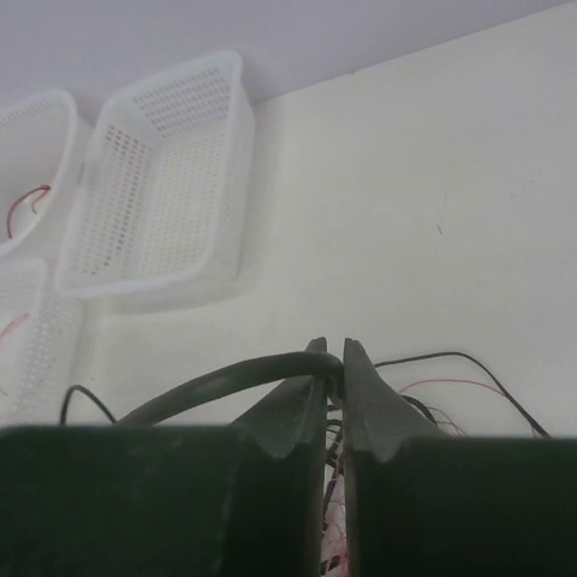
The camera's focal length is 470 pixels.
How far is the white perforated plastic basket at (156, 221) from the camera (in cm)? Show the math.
Real size ≈ 34.8 cm
Edges: (143, 303), (172, 69)
Size in the image = √((172 − 143)² + (303 − 69)²) = 236 px
Distance from the camera = focal length × real size ÷ size in the image = 470 × 34.8 ÷ 236 = 69.3 cm
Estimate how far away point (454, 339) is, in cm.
49.8
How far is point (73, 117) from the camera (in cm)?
67.4
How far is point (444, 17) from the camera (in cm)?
60.8
